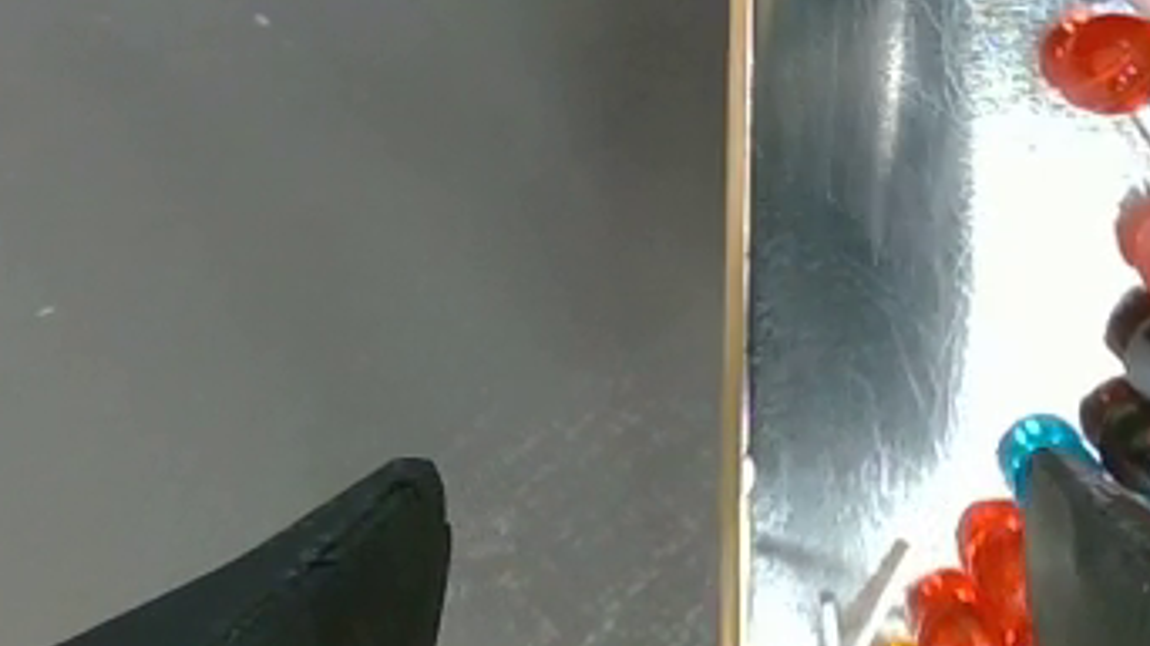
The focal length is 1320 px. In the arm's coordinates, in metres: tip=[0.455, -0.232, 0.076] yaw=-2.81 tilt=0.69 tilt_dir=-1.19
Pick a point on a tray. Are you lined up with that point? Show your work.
Tray: pixel (923, 267)
Going straight down, the gripper lands at: (748, 389)
Error right in the image ≈ 0.026 m
Error up in the image ≈ 0.018 m
Image right, in the arm's axes = (cos(yaw), sin(yaw)) = (cos(-2.81), sin(-2.81)) = (-0.946, -0.326)
Image up, in the arm's axes = (-sin(yaw), cos(yaw)) = (0.326, -0.946)
Move = error right × image right + error up × image up = 0.026 × (-0.946, -0.326) + 0.018 × (0.326, -0.946) = (-0.019, -0.026) m
Goal = tip + move = (0.455, -0.232) + (-0.019, -0.026) = (0.436, -0.258) m
Length of the move = √((-0.019)² + (-0.026)²) = 0.032 m
Lined up (within 0.02 m)? 0.032 ≥ 0.02, so no
